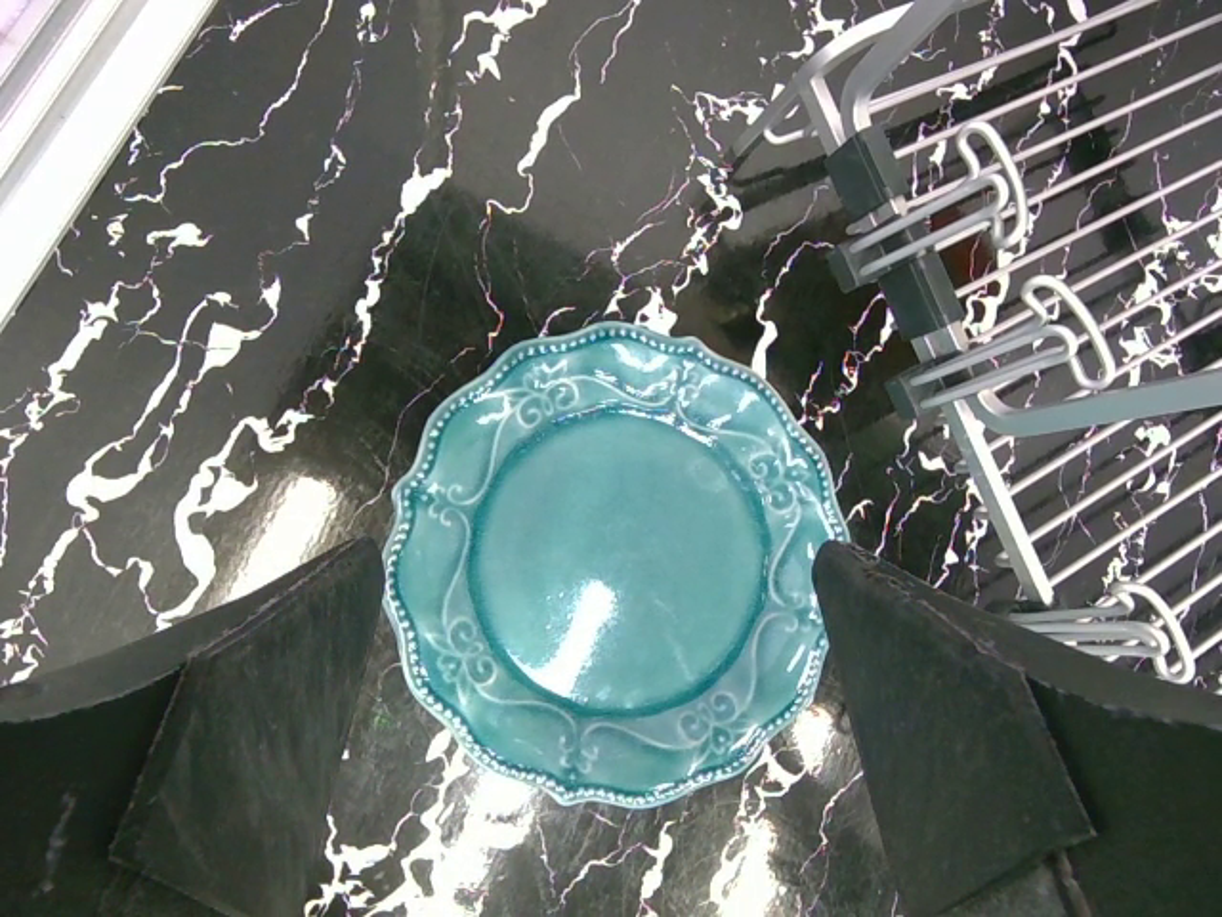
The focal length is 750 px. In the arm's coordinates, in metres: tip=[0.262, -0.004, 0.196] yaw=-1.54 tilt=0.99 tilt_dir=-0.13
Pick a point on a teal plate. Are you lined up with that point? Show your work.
Teal plate: pixel (617, 511)
Where the gripper would land if it went straight down: (507, 550)
Gap right in the picture ≈ 0.049 m
Gap up in the picture ≈ 0.020 m
Picture right, in the arm's axes = (cos(yaw), sin(yaw)) = (cos(-1.54), sin(-1.54)) = (0.031, -1.000)
Picture up, in the arm's axes = (-sin(yaw), cos(yaw)) = (1.000, 0.031)
Move = gap right * picture right + gap up * picture up = 0.049 * (0.031, -1.000) + 0.020 * (1.000, 0.031) = (0.022, -0.048) m
Target = tip + move = (0.262, -0.004) + (0.022, -0.048) = (0.284, -0.052) m
Distance to move = sqrt(0.022^2 + (-0.048)^2) = 0.053 m
Lined up (within 0.02 m)? 0.053 >= 0.02, so no
